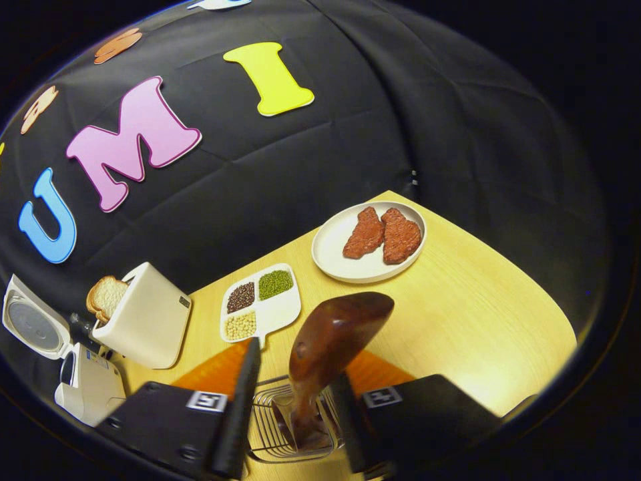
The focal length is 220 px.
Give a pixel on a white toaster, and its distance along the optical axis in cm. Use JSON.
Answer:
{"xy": [145, 328], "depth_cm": 24.7}

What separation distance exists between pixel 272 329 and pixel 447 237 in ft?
1.048

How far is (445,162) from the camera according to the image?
22.46 inches

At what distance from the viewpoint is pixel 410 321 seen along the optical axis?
23.1cm

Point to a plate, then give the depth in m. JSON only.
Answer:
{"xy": [340, 267], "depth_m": 0.349}

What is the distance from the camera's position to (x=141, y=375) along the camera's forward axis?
0.822ft

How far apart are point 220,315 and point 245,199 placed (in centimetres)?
32.2

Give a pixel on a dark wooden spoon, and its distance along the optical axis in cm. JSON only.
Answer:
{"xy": [337, 331], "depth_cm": 6.8}

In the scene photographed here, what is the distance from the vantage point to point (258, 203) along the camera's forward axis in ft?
1.728

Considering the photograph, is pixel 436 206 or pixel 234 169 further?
pixel 436 206

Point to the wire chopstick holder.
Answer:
(266, 431)

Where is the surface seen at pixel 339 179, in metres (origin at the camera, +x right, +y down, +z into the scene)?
(0.058, -0.197, 0.591)

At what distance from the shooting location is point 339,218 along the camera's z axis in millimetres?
443

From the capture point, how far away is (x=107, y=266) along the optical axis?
0.394 meters

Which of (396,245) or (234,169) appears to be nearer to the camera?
(396,245)

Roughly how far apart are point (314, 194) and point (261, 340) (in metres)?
0.442

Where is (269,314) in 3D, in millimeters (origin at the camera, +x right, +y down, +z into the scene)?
(-76, 130, 307)

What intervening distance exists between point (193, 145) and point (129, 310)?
0.429m

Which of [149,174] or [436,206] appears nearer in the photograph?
[149,174]

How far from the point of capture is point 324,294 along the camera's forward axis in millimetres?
320

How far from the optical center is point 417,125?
549 mm
